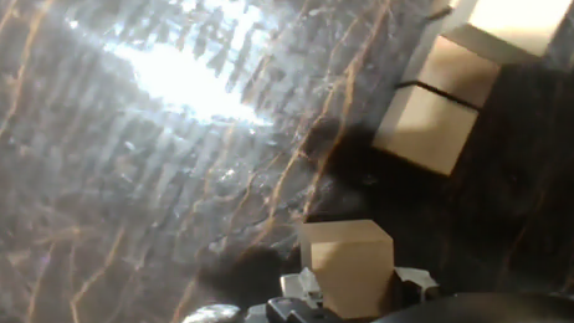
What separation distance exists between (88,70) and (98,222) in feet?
0.237

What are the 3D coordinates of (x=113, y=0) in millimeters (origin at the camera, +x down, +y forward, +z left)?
(-74, 256, 80)

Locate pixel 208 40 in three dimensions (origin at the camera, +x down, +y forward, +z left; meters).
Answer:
(-0.056, 0.260, 0.037)

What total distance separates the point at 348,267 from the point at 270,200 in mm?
85

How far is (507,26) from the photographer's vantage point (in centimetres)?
20.9

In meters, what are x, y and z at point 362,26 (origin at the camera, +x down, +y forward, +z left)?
(-0.063, 0.265, -0.035)

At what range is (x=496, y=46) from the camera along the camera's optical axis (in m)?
0.218

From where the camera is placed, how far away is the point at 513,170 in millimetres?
276

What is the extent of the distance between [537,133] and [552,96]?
0.061 feet

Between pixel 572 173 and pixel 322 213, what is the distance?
0.121 metres

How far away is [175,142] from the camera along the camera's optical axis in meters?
0.264

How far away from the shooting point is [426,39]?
0.833 feet

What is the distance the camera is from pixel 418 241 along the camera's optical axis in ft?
0.906

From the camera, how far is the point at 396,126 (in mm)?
241

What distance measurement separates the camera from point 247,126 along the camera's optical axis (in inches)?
10.45

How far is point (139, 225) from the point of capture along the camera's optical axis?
266 millimetres

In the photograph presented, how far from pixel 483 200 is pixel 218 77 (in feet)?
0.460

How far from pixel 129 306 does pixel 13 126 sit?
102 mm

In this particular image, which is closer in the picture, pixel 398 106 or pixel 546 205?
pixel 398 106
